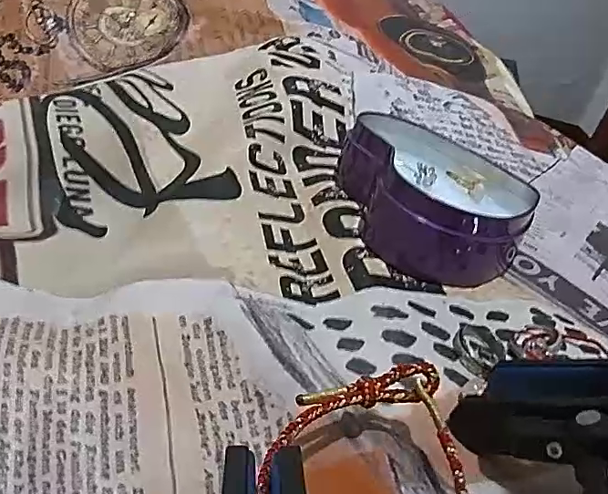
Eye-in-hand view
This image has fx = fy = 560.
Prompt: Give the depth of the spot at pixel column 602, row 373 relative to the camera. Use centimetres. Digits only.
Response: 15.2

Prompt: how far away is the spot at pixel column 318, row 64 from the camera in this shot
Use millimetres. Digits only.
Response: 409

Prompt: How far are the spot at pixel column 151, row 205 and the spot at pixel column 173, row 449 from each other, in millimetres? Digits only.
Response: 139

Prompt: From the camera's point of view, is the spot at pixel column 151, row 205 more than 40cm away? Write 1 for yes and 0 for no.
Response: 0

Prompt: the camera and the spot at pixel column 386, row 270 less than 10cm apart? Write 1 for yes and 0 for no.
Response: 0

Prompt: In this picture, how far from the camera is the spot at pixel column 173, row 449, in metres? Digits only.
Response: 0.139

